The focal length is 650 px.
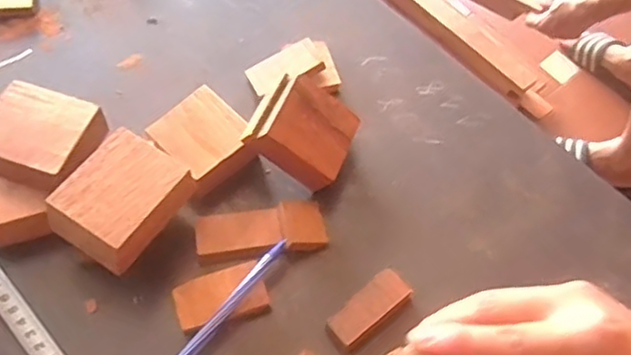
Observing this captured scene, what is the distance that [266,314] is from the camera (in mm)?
406

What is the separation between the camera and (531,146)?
1.568ft

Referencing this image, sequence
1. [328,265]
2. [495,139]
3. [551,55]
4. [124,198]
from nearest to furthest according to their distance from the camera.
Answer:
[124,198], [328,265], [495,139], [551,55]

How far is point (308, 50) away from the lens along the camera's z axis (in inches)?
19.22

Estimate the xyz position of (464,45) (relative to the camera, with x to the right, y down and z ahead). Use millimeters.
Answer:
(347, -306, 1517)

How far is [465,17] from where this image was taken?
159.1 centimetres

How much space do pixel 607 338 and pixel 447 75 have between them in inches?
10.67

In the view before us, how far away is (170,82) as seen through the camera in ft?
1.617

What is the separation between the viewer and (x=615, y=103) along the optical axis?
1.579m

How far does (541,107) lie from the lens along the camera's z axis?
152.3 centimetres

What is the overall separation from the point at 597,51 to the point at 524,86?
23.3cm

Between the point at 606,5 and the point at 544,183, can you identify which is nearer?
the point at 544,183

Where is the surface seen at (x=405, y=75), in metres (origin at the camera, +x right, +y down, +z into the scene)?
(0.070, -0.080, 0.509)

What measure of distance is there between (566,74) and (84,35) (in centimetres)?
141.4

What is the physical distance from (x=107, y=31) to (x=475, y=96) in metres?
0.291

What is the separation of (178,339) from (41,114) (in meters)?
0.162

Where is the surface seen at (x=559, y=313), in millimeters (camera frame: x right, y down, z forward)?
(113, 63, 302)

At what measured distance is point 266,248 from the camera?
1.367 feet

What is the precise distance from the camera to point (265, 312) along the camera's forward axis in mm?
406

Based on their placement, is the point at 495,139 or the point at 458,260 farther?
the point at 495,139

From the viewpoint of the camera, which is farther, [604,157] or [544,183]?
[604,157]

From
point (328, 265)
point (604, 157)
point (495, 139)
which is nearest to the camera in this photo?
point (328, 265)

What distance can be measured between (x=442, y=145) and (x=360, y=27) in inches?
4.92
